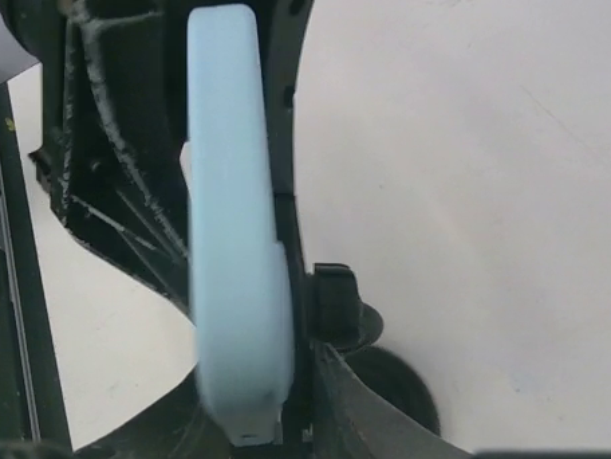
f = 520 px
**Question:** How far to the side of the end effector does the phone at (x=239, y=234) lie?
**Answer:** Left by 6 mm

